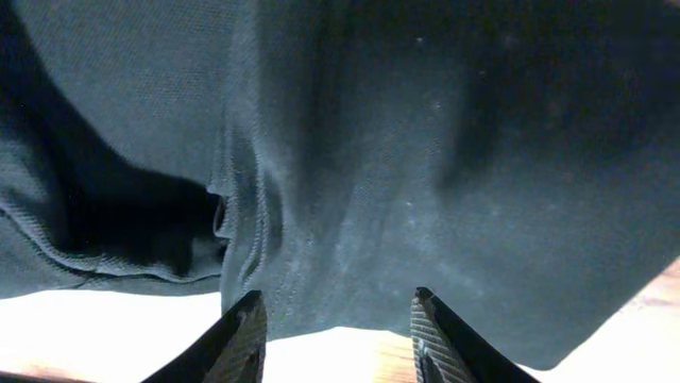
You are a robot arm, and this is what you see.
Query: Need depth of the spot at [452, 117] from the camera. Reply in plain English.
Result: The spot at [452, 117] appears at a camera distance of 0.113 m.
Query: Need depth of the spot at [393, 152] from the camera. Reply in plain English.
Result: The spot at [393, 152] appears at a camera distance of 0.120 m.
Query: Need depth of the spot at [458, 137] from the camera. Reply in plain English.
Result: The spot at [458, 137] appears at a camera distance of 0.116 m.
Query: Need depth of the spot at [389, 193] from the camera. Reply in plain English.
Result: The spot at [389, 193] appears at a camera distance of 0.129 m.
Query: Need depth of the spot at [638, 312] from the camera. Reply in plain English.
Result: The spot at [638, 312] appears at a camera distance of 0.189 m.
Query: Need depth of the spot at [428, 322] from the camera. Reply in plain English.
Result: The spot at [428, 322] appears at a camera distance of 0.075 m.
